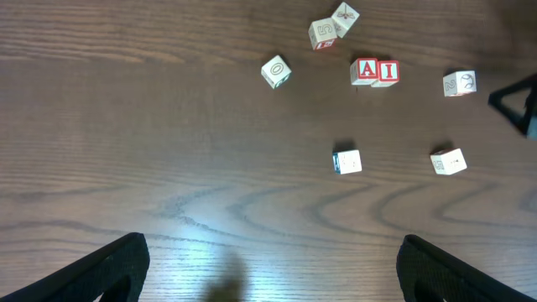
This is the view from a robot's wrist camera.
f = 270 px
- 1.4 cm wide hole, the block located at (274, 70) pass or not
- nope
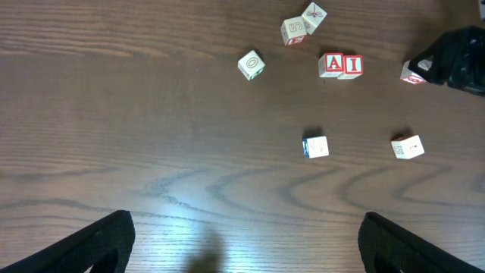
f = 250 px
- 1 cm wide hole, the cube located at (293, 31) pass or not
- nope
